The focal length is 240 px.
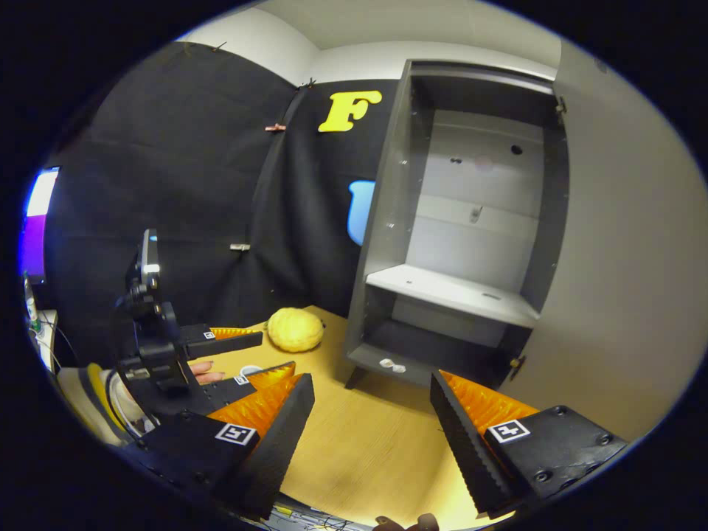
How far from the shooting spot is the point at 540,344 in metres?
0.255

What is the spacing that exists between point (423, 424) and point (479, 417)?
42.8 centimetres

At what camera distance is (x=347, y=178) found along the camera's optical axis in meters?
0.899

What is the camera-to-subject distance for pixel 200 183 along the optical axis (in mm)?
738

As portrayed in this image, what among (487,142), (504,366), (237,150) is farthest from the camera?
(237,150)

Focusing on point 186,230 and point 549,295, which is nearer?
point 549,295

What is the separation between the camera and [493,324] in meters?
0.560

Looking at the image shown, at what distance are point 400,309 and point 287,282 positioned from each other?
556mm

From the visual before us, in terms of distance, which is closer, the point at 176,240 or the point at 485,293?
the point at 485,293

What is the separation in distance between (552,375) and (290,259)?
1004mm

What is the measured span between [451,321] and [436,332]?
0.058 m

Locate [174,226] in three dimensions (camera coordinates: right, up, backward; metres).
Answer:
(-0.670, 0.166, -0.682)

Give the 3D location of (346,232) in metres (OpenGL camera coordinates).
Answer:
(-0.028, 0.144, -0.904)

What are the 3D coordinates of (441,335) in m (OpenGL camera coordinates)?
(0.246, -0.225, -0.612)

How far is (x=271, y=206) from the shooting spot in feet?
3.255

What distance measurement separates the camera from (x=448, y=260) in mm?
587

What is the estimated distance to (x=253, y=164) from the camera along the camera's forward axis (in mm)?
939

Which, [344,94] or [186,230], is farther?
[344,94]

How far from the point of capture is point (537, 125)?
0.453m

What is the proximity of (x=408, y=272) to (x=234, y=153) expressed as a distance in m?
0.932

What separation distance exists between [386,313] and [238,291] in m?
0.725

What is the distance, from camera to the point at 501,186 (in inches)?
20.56

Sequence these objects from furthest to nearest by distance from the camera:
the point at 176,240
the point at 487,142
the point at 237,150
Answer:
the point at 237,150 > the point at 176,240 > the point at 487,142
